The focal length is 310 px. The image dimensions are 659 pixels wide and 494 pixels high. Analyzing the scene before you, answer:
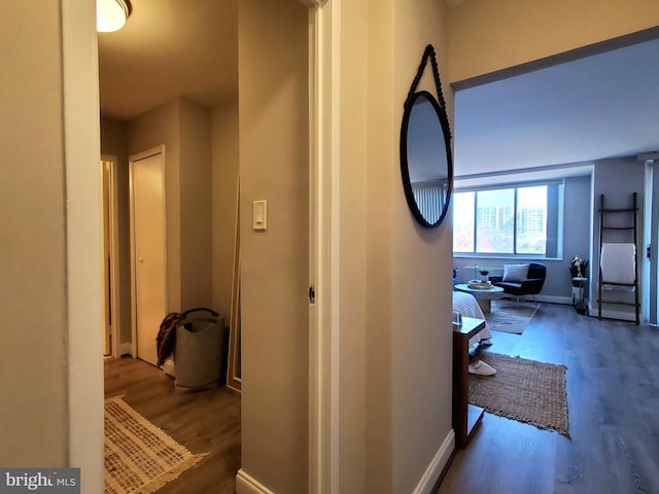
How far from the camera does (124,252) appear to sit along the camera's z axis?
3236mm

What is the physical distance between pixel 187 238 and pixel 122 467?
1710 millimetres

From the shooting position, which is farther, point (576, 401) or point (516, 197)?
point (516, 197)

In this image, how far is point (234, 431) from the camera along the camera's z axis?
2.00 metres

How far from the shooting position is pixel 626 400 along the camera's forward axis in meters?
2.35

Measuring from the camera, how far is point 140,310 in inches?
125

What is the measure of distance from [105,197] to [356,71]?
10.4ft

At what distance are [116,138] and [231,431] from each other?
3.06m

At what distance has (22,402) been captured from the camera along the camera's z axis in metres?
0.46

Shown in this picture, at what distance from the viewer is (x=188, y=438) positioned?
1935 millimetres

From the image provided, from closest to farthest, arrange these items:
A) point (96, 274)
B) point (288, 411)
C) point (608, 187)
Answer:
point (96, 274) → point (288, 411) → point (608, 187)

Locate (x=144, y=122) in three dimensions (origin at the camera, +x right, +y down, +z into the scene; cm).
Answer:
(-185, -124, 306)

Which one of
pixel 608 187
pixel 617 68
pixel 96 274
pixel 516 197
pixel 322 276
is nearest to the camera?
pixel 96 274

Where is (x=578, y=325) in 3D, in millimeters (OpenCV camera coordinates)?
(3584, 1135, 4410)

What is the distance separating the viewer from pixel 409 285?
50.5 inches

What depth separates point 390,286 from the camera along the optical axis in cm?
116

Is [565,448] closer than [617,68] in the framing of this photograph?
Yes

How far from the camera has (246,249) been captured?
1463 millimetres

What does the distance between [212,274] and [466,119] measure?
312 cm

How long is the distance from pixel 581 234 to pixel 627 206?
129cm

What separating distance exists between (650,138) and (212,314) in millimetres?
5559

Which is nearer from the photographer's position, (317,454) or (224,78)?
(317,454)

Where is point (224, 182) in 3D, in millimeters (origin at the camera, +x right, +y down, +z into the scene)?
(-969, -597, 2838)
